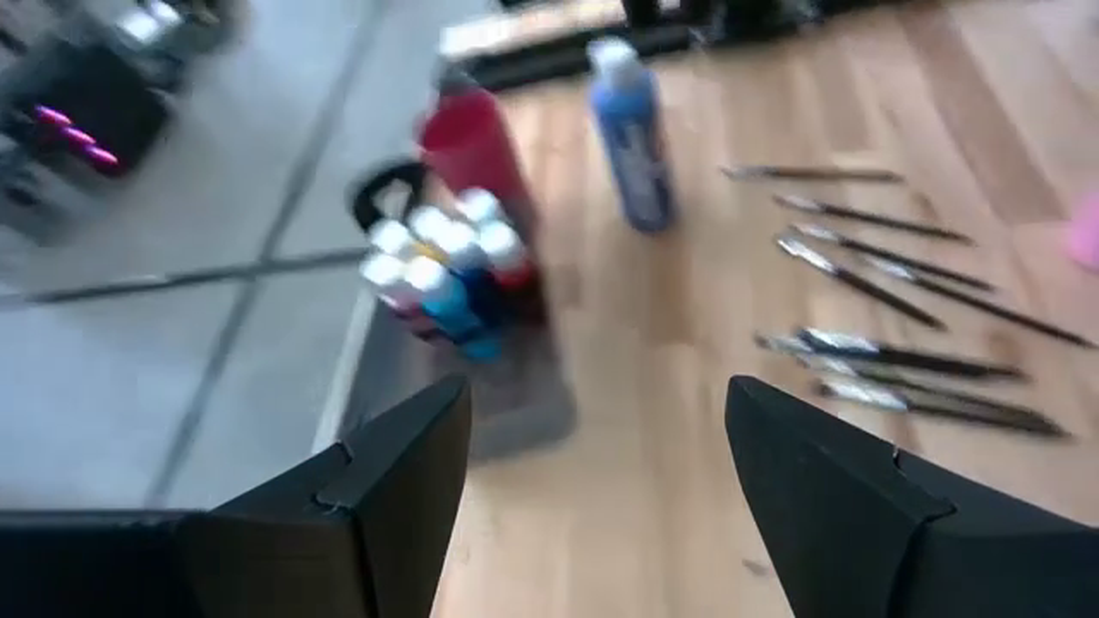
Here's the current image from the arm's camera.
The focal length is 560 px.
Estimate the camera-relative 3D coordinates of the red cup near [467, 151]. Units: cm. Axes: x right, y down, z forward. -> (-6.7, -12.8, 43.7)
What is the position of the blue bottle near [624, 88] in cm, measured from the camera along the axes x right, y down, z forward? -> (5.1, -16.1, 39.5)
